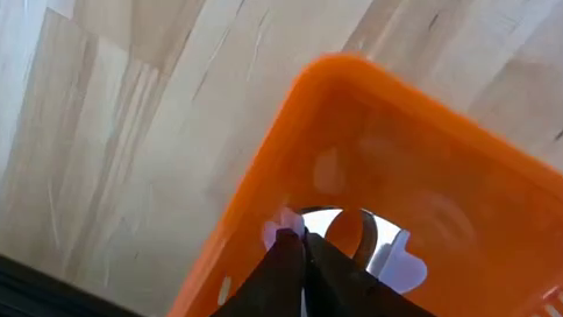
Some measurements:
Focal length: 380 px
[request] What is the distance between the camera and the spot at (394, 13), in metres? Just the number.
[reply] 0.144
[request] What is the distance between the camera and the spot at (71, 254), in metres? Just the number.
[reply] 0.186
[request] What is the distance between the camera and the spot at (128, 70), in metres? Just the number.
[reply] 0.148
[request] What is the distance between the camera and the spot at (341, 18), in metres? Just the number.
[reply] 0.144
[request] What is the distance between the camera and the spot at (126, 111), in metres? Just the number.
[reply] 0.155
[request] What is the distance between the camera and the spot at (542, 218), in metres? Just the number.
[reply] 0.169
